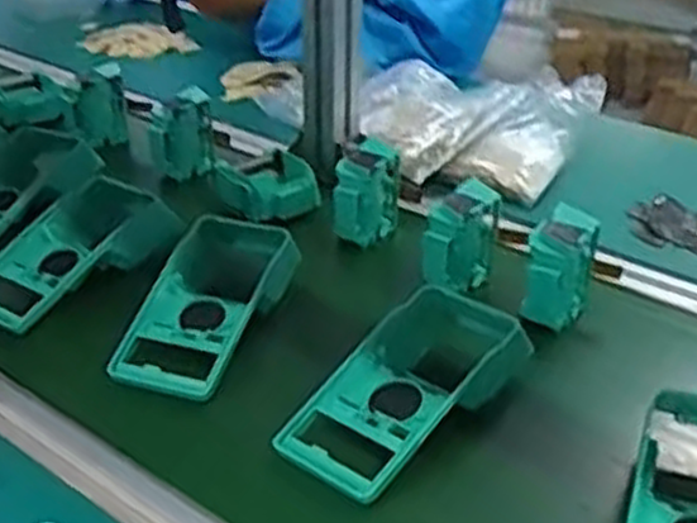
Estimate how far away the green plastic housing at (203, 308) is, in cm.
72.3
